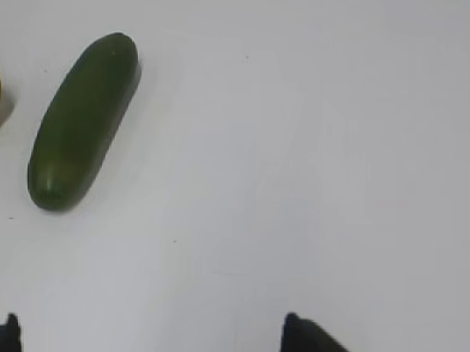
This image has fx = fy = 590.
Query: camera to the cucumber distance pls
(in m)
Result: 0.418
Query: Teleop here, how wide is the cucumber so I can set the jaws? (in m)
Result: 0.055
